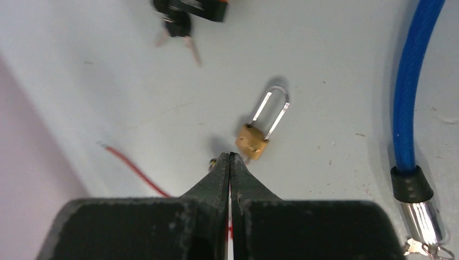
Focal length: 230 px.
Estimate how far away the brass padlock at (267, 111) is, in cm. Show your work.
True span ≈ 7.7 cm
Edges: (244, 154), (282, 86)
Apparent span = √((282 - 244)² + (154 - 86)²) = 78 px
Distance from the camera = focal length · true span / apparent span = 230 · 7.7 / 78 = 22.7 cm
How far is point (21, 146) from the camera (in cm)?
48.6
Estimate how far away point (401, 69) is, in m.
0.151
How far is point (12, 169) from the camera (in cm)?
47.0
